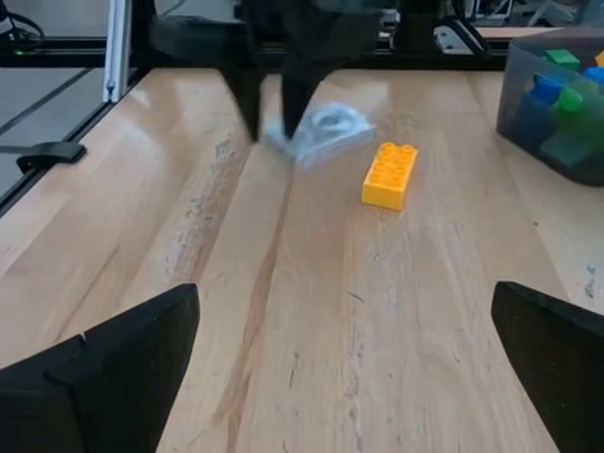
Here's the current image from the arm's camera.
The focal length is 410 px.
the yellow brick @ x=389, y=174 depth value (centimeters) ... 32.4
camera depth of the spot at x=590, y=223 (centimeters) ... 30.1
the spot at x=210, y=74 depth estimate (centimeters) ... 54.3
